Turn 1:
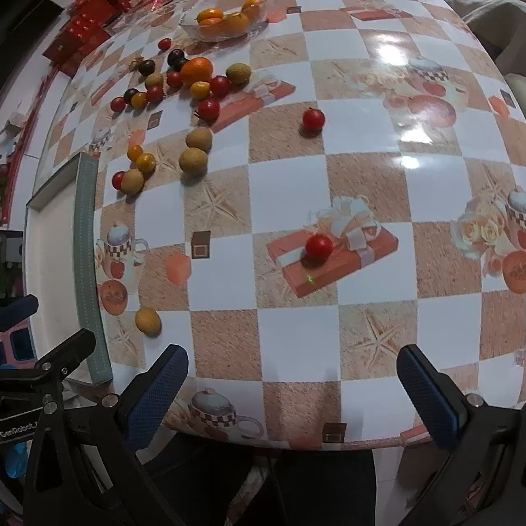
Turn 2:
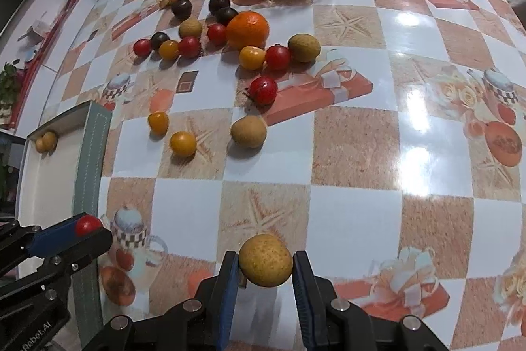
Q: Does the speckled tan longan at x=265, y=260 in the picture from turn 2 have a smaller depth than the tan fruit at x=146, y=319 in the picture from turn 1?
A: Yep.
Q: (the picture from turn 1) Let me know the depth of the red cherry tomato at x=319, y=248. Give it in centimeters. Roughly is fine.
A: Roughly 18 centimeters.
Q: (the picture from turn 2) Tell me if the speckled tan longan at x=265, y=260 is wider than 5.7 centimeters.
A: Nope.
